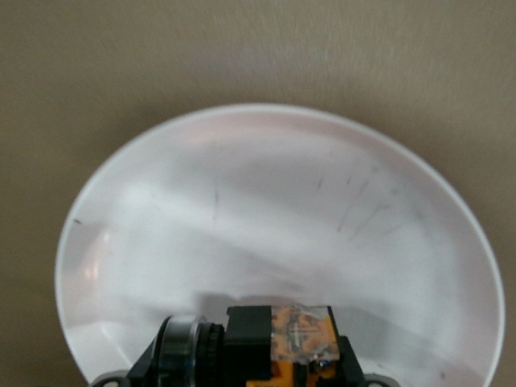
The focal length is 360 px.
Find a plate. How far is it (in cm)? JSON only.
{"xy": [247, 204], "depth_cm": 14.8}
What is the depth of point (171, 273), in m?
0.163
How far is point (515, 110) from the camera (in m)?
0.125
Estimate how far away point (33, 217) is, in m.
0.164
